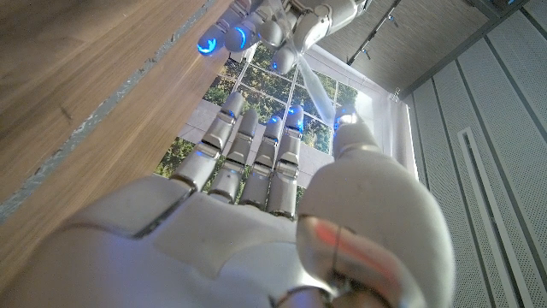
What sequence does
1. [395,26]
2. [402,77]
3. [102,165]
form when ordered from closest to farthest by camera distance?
[102,165]
[395,26]
[402,77]

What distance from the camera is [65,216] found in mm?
251

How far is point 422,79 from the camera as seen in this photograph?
1.829 metres

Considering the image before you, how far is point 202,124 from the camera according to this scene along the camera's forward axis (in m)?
0.578

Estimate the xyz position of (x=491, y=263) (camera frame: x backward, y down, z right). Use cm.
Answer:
(-97.8, 48.2, 110.0)

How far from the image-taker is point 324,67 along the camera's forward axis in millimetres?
896

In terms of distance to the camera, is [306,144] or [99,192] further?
[306,144]

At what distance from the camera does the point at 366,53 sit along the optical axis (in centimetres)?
176.6

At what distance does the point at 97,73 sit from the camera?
0.690ft

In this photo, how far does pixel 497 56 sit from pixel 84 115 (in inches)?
83.89

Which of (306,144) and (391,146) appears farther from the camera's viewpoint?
(391,146)

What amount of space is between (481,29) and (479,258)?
5.050 ft

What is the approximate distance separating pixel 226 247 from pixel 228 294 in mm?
12

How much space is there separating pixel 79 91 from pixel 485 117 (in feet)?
6.183

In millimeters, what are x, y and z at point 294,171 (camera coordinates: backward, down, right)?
(-127, 6, 12)

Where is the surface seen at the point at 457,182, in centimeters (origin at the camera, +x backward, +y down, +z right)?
(-125.7, 13.1, 118.9)

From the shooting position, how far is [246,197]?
0.380ft

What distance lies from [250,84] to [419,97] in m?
1.856

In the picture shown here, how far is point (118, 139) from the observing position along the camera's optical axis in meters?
0.292

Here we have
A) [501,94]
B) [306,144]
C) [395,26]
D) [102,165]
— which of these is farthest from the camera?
[395,26]

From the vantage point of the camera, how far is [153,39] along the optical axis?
27.6cm

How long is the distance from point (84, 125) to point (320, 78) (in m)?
0.822

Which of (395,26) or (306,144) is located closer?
(306,144)
